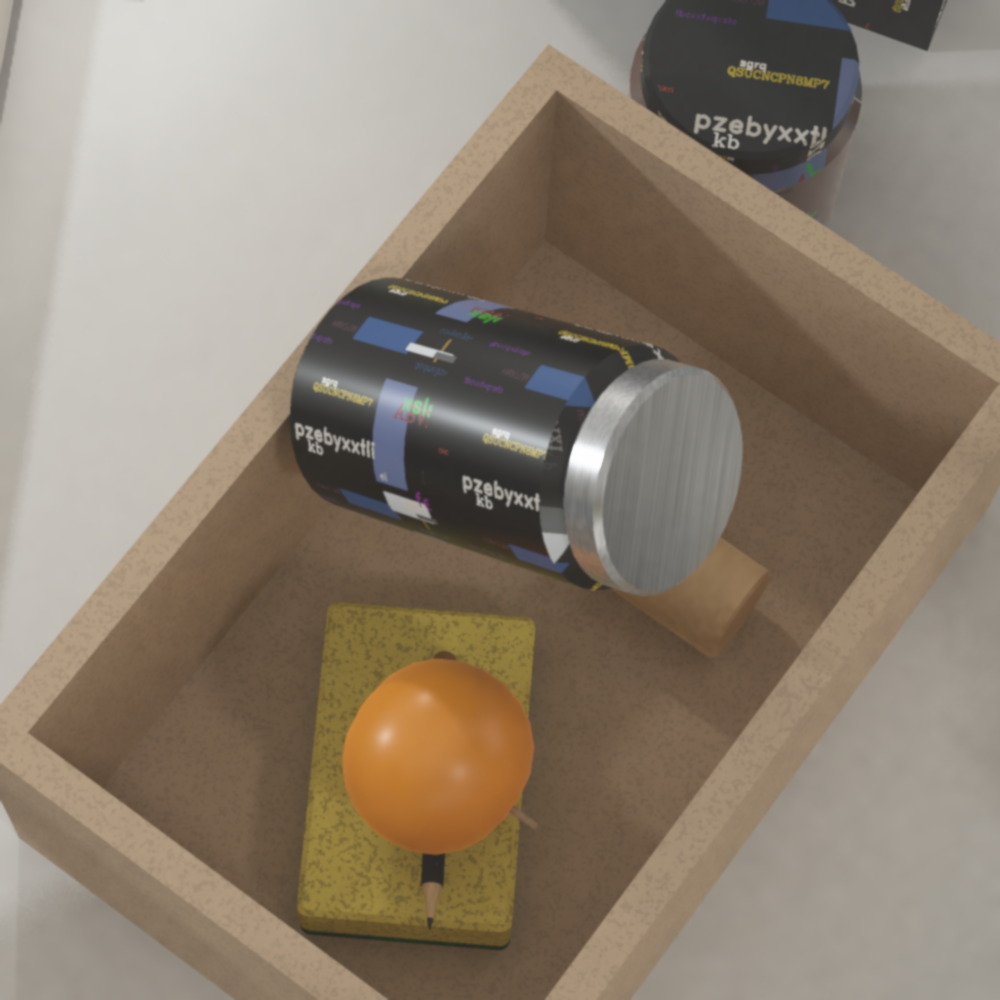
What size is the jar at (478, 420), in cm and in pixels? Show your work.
Physical size ≈ 14.3 cm
Opposite edges: (299, 360), (733, 505)
Size in pixels = √((733 - 299)² + (505 - 360)²) = 458 px
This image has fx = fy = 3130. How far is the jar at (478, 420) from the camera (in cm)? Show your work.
Distance from the camera = focal length × physical size / size in pixels = 3130 × 14.3 / 458 = 97.7 cm
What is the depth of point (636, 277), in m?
1.122
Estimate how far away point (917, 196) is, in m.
1.160
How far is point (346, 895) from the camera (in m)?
1.030
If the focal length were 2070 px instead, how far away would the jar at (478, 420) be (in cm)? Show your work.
Distance from the camera = focal length × physical size / size in pixels = 2070 × 14.3 / 458 = 64.6 cm
